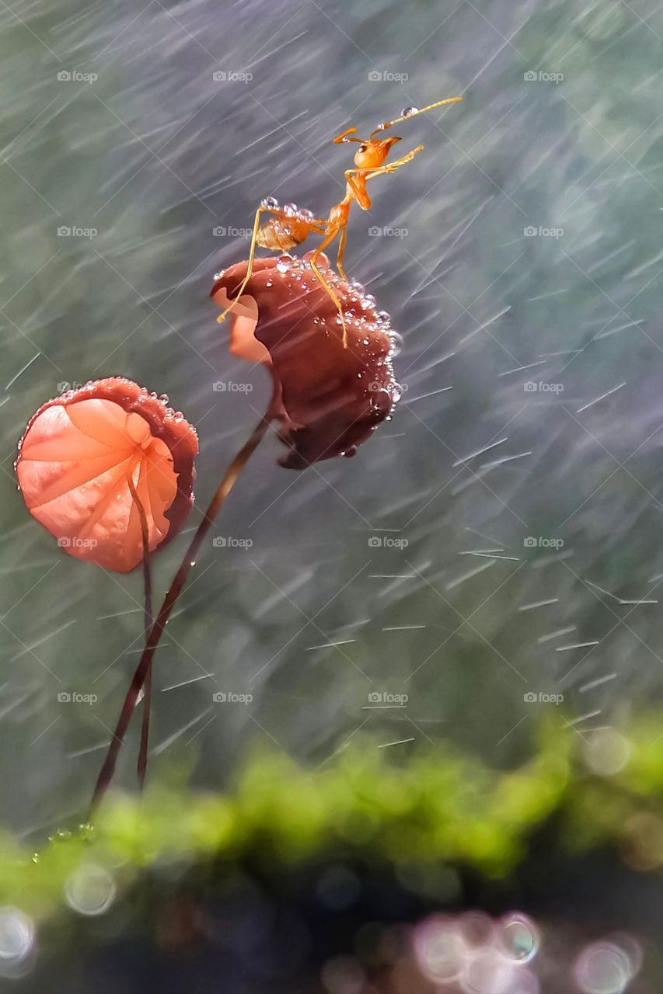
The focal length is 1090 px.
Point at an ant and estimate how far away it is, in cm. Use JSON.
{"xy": [336, 220], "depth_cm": 4.0}
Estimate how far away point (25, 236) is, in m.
0.040
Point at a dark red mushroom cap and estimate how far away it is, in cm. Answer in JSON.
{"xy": [312, 353], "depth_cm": 3.8}
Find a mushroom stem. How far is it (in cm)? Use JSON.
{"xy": [172, 599], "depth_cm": 4.0}
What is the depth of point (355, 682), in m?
0.040
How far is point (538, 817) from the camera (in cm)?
3.9
